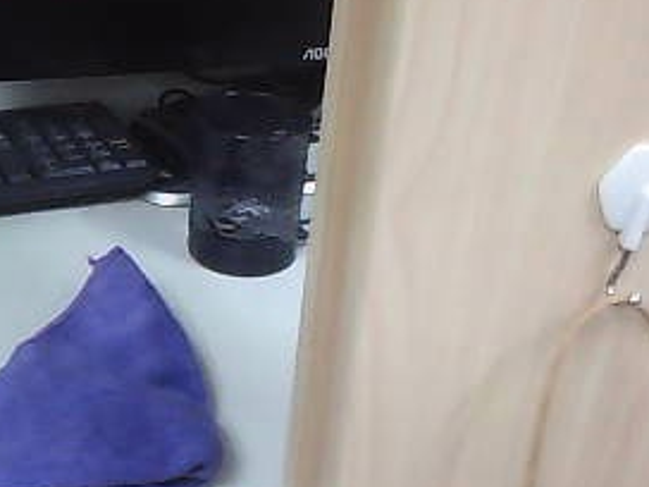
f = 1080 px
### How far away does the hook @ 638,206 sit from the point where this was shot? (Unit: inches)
13.4 inches, roughly.

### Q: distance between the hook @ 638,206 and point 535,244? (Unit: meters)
It comes to 0.033 meters.

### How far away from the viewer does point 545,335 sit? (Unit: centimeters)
About 35.8 centimeters.

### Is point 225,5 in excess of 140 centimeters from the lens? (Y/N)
N.

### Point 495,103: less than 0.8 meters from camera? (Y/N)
Y.

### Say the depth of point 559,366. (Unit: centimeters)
That's 36.4 centimeters.

